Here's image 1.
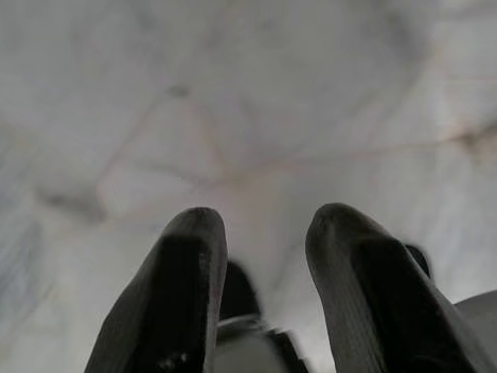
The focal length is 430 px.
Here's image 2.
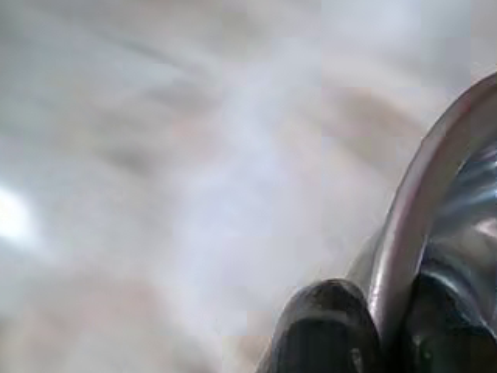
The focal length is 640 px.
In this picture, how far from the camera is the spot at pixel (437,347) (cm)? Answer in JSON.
{"answer_cm": 6.9}
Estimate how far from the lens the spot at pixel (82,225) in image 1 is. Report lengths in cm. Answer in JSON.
{"answer_cm": 67.8}
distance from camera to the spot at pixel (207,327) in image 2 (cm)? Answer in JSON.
{"answer_cm": 99.8}
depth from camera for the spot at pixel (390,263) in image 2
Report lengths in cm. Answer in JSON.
{"answer_cm": 8.5}
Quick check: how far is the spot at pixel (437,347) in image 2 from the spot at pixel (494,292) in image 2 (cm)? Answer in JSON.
{"answer_cm": 10.4}
